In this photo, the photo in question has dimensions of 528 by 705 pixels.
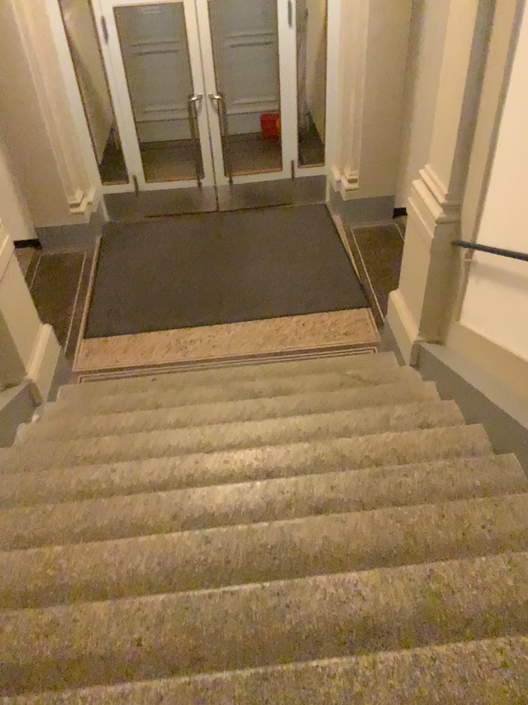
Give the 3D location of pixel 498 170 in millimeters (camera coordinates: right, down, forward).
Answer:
(1184, -876, 2969)

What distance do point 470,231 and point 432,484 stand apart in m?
1.47

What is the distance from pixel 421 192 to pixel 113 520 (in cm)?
256

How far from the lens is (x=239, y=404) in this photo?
12.3 ft

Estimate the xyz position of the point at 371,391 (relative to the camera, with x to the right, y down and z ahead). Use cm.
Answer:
(69, 29, 376)

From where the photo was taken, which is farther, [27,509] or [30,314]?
[30,314]

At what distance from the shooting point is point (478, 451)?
2.84 m

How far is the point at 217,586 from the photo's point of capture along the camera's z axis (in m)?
2.08

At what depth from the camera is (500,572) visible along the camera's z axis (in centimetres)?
200

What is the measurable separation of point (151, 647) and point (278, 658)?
1.31 ft

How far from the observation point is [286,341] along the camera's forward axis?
4855 millimetres

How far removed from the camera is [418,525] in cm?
232

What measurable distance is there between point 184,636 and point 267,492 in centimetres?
88

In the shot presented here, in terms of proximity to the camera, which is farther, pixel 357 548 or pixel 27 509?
pixel 27 509

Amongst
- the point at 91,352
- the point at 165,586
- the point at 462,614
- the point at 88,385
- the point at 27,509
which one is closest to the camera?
the point at 462,614

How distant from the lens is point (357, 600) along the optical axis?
6.30 feet

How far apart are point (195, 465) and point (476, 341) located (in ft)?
5.63

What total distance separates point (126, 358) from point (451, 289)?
2.56 m

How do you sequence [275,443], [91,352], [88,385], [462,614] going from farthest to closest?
[91,352]
[88,385]
[275,443]
[462,614]

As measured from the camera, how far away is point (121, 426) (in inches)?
139

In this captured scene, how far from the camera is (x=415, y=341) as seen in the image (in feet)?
13.6

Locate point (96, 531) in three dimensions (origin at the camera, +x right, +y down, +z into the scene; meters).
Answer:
(-0.70, 0.79, 2.49)
